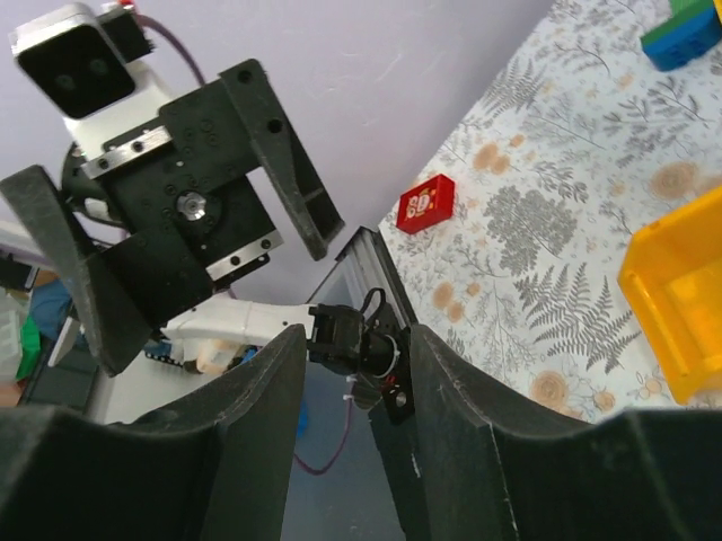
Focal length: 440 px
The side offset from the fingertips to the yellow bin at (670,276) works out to 0.27 m to the right.
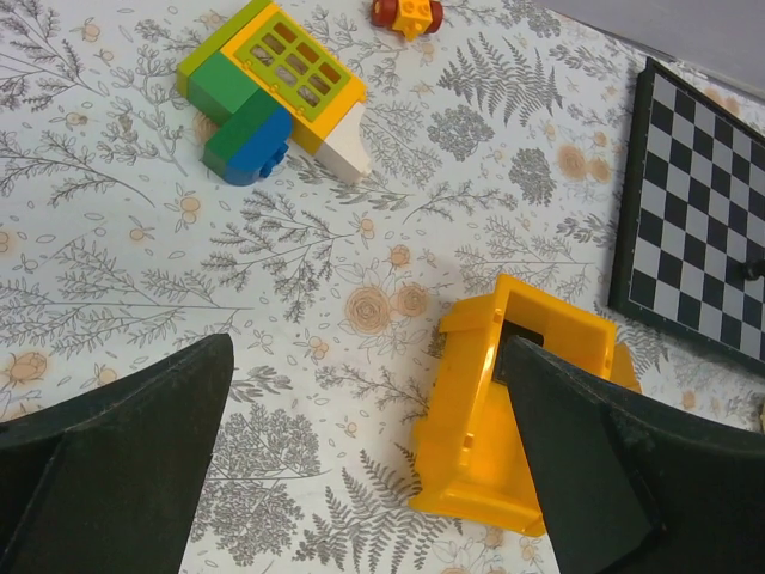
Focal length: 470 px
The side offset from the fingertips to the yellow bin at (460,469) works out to 0.06 m to the right.
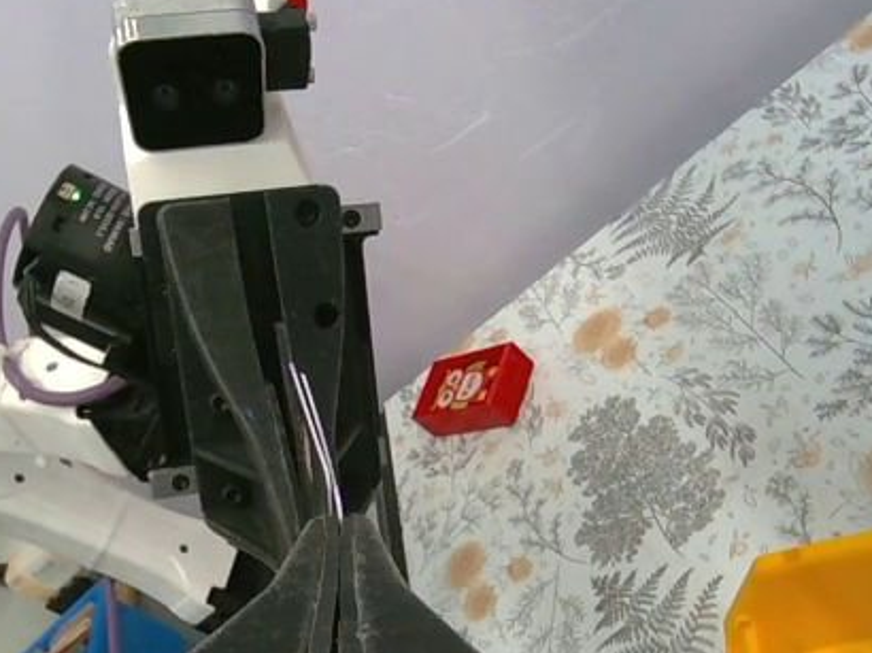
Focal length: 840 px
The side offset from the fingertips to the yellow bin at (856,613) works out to 0.24 m to the right.
